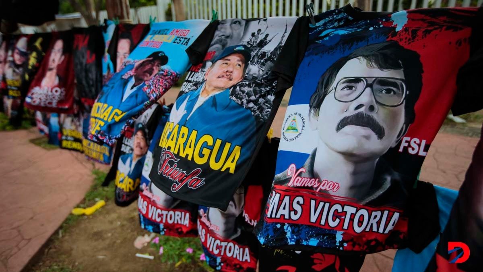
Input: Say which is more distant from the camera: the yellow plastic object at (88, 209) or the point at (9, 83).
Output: The point at (9, 83) is further.
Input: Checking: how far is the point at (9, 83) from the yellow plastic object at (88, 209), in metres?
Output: 0.99 metres
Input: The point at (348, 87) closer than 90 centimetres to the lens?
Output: Yes
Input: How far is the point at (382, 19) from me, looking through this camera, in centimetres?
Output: Close to 70 centimetres.
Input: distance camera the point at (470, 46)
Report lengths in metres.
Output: The camera is 0.60 metres from the point at (470, 46).
